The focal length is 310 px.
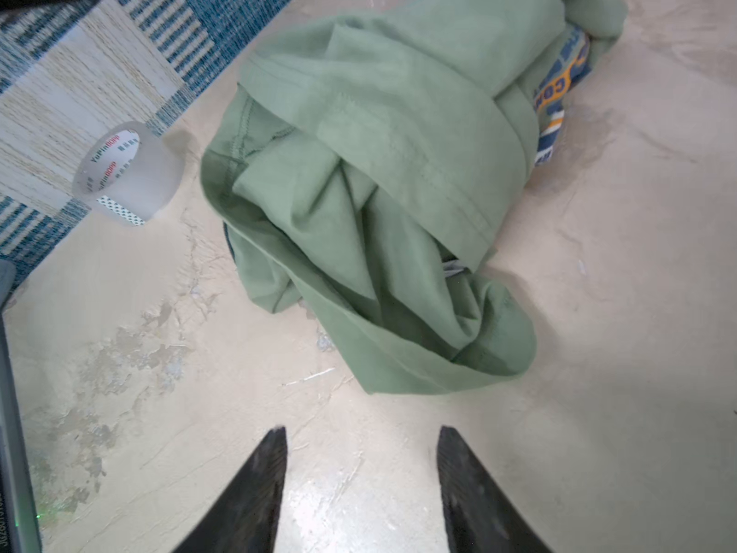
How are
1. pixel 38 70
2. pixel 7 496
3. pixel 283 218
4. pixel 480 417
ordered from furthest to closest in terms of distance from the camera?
pixel 38 70, pixel 7 496, pixel 480 417, pixel 283 218

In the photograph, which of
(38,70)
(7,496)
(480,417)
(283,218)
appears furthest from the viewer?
(38,70)

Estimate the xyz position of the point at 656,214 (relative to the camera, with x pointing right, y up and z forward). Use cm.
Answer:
(16.5, 3.3, 18.2)

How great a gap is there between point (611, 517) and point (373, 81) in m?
0.21

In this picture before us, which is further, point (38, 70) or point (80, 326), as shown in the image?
point (38, 70)

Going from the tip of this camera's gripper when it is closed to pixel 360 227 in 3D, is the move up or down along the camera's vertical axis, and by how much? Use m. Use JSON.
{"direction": "up", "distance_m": 0.072}

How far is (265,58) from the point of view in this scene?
16.7 centimetres

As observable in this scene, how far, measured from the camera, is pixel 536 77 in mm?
144

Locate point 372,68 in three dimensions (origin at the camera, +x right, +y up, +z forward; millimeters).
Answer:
(2, 87, 138)

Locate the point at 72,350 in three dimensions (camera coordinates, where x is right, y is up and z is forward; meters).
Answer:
(-0.284, -0.066, 0.291)

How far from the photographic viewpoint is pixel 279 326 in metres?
0.23

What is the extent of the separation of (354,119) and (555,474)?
7.19 inches

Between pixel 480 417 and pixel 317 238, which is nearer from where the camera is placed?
pixel 317 238

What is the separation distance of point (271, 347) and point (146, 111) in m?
0.42

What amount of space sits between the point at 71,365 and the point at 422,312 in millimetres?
338

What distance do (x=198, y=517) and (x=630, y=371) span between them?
10.30 inches

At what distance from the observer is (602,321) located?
0.558ft

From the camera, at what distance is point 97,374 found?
0.27m

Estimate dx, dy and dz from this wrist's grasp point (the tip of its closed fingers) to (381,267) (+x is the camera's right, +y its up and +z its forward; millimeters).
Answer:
(10, 53, 65)

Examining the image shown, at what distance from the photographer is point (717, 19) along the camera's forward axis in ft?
0.70

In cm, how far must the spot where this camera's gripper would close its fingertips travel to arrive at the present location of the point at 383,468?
9.6

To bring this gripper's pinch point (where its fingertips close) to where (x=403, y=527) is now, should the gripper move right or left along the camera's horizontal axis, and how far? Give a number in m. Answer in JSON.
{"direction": "right", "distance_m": 0.021}

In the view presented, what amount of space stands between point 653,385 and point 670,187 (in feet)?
0.36

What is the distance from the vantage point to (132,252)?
0.32 m

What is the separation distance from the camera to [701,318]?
0.519ft

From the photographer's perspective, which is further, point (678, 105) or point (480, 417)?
point (678, 105)

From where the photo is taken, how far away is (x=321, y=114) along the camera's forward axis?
144 mm
